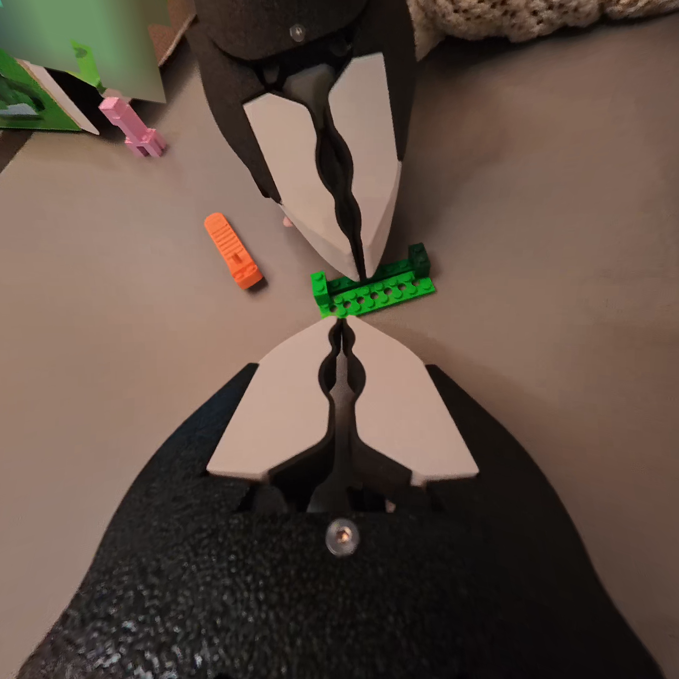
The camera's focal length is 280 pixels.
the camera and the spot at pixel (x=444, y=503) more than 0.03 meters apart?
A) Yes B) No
A) Yes
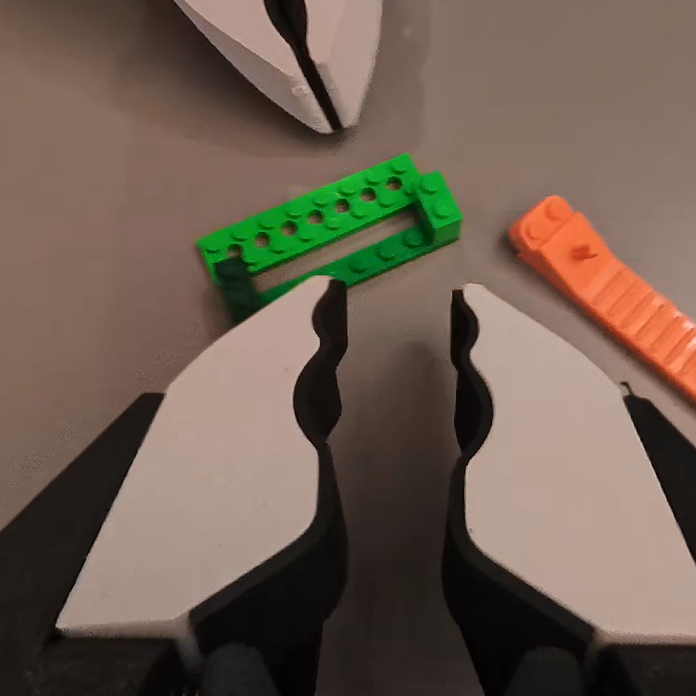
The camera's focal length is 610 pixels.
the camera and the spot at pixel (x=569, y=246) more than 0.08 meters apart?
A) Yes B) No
A) Yes
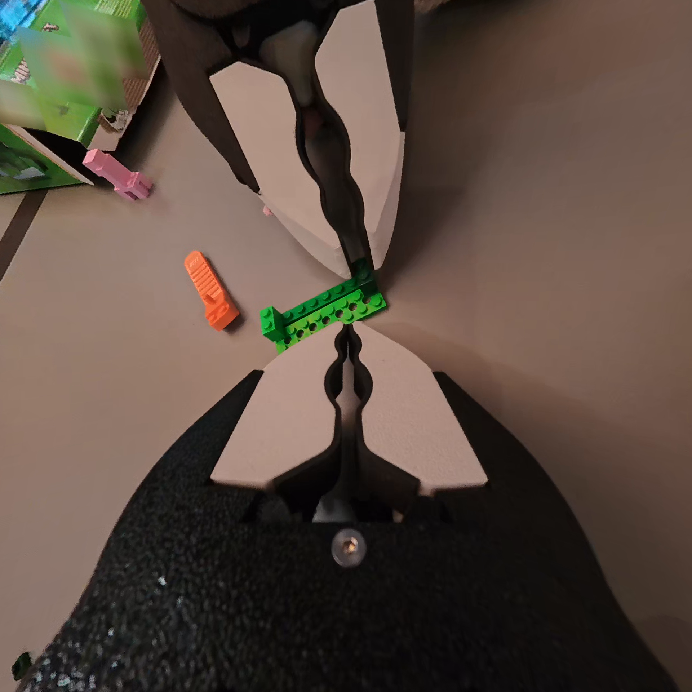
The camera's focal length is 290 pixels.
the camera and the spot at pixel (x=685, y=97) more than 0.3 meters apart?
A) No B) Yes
A) No
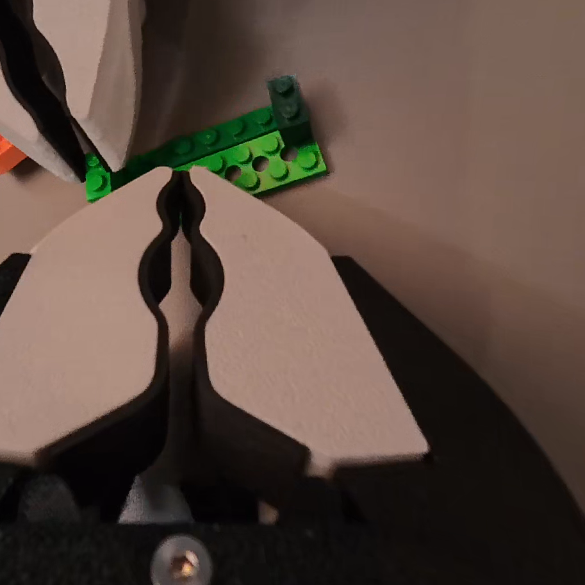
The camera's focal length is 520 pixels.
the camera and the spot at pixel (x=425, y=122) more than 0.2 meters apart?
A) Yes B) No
B) No
